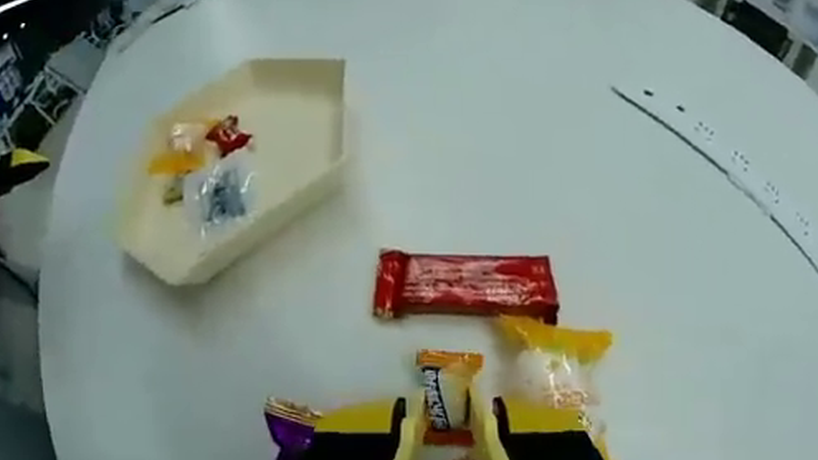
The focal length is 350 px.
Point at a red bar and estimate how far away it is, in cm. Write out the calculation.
Location: (413, 282)
Endpoints: (376, 284), (556, 289)
Size in the image = √((556 - 376)² + (289 - 284)²) = 180 px
Real size ≈ 8.4 cm
Depth = focal length · real size / size in the image = 350 · 8.4 / 180 = 16.3 cm
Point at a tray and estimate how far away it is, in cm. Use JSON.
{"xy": [288, 103], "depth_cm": 24.8}
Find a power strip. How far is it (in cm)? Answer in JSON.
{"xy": [675, 116], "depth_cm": 24.9}
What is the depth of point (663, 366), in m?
0.145
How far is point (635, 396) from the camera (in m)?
0.139
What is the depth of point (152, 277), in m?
0.174
